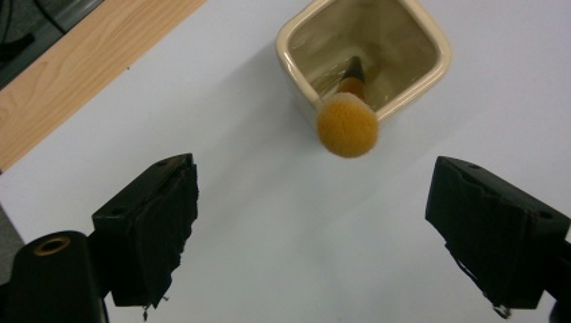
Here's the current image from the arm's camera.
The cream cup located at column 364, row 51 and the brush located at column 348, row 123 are 16 centimeters apart.
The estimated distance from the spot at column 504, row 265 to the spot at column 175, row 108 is 28 centimeters.
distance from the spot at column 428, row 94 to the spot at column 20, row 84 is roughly 44 centimeters
